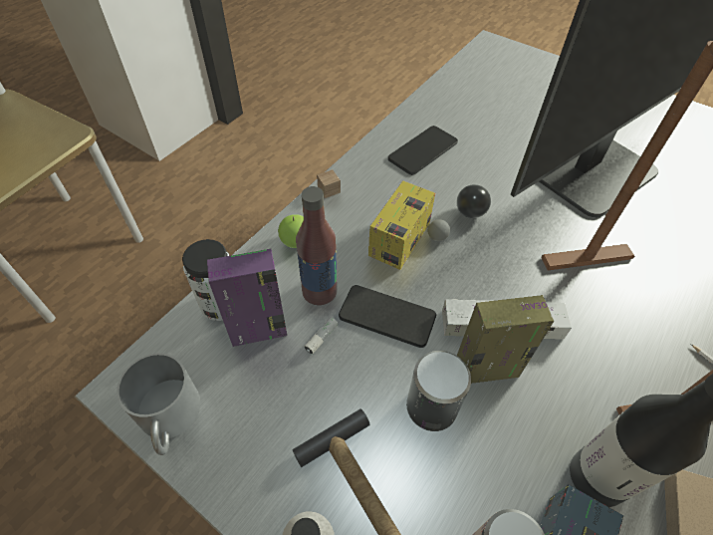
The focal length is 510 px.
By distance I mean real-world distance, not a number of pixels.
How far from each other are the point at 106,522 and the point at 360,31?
2.390 m

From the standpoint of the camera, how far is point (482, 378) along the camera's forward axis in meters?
0.766

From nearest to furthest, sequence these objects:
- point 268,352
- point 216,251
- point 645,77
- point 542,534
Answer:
point 542,534, point 216,251, point 268,352, point 645,77

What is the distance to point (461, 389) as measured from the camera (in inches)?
25.77

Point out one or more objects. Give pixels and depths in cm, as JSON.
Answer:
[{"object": "mug", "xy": [156, 393], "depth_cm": 75.4}, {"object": "phone", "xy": [422, 149], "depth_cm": 108.3}, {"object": "box", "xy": [701, 519], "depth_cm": 64.3}, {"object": "bottle", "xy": [316, 250], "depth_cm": 74.2}]

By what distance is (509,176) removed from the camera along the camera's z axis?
1.049 m

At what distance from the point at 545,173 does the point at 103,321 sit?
135.1 cm

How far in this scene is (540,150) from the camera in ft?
2.632

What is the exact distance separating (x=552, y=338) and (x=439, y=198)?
0.343 metres

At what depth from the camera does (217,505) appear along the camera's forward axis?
66.8cm

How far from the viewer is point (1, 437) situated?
1353 mm

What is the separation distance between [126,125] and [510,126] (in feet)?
4.958

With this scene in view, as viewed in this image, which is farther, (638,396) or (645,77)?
(645,77)

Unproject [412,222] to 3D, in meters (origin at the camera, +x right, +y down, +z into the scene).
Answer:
(0.094, -0.075, 0.861)

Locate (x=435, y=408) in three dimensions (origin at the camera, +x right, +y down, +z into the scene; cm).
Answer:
(10.2, 18.2, 66.4)

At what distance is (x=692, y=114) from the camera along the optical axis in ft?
3.873

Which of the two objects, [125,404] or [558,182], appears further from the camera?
[558,182]

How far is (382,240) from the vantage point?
0.866m
